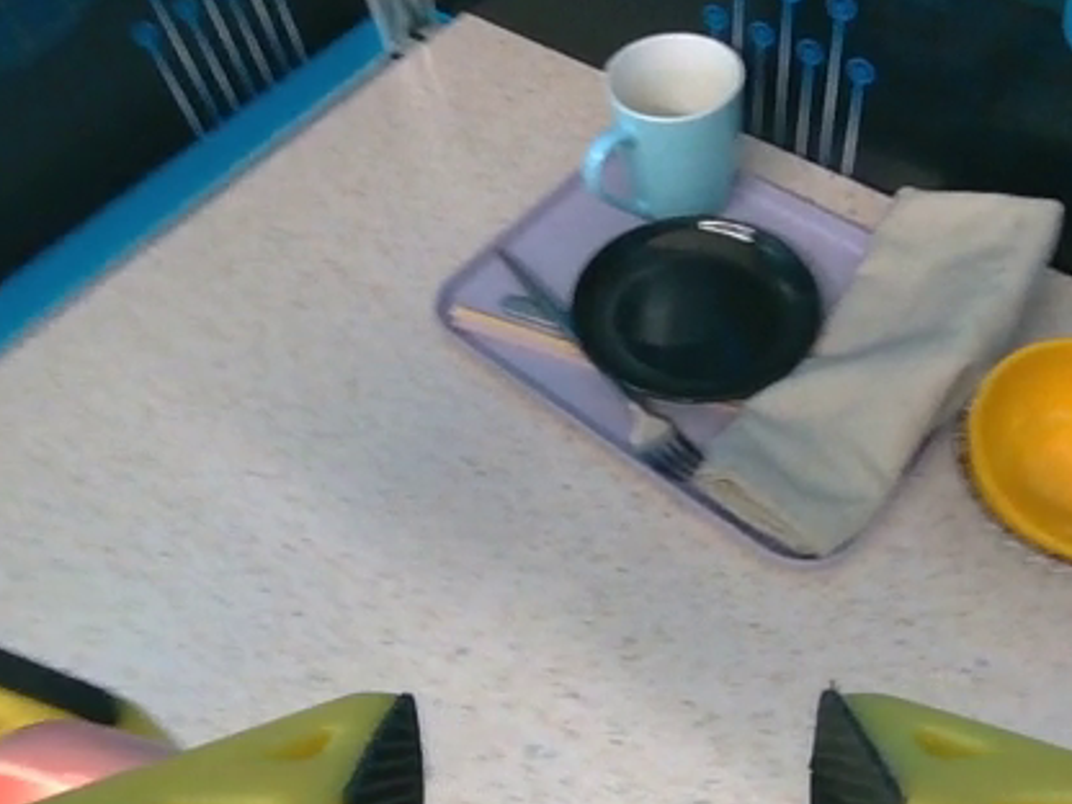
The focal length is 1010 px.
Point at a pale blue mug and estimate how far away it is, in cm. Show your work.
Position in the image: (679, 81)
Edge pixels: (657, 218), (669, 35)
Span in the image = sqrt((669 - 657)^2 + (218 - 35)^2) = 183 px
True span ≈ 11.3 cm
Depth = focal length * true span / span in the image = 1010 * 11.3 / 183 = 62.4 cm
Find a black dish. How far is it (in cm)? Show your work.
Position in the image: (694, 307)
Edge pixels: (570, 309), (823, 309)
Span in the image = 823 - 570 = 253 px
True span ≈ 15.0 cm
Depth = focal length * true span / span in the image = 1010 * 15.0 / 253 = 59.9 cm
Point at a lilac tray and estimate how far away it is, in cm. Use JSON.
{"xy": [568, 228], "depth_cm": 67.9}
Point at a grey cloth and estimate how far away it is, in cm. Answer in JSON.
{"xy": [802, 467], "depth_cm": 52.8}
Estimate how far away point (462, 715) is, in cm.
49.5
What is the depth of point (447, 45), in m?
0.832
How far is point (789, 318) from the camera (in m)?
0.597
